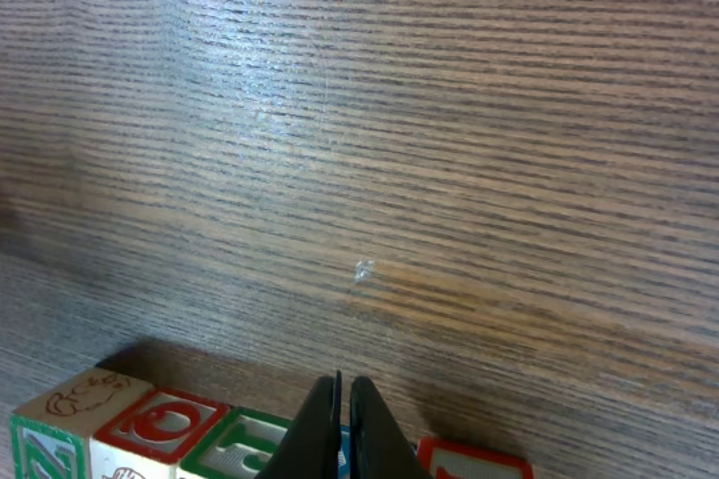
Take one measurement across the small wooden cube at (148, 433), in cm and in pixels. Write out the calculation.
True span ≈ 3.0 cm
Edge pixels: (95, 433), (204, 433)
Apparent span = 204 − 95 = 109 px
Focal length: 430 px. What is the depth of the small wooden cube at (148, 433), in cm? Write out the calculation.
Distance from the camera = focal length × true span ÷ apparent span = 430 × 3.0 ÷ 109 = 11.8 cm
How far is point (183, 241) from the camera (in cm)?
13.3
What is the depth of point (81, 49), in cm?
13.1
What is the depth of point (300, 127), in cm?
11.4
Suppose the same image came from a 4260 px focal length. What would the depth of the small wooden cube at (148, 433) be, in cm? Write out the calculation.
Distance from the camera = focal length × true span ÷ apparent span = 4260 × 3.0 ÷ 109 = 117.2 cm
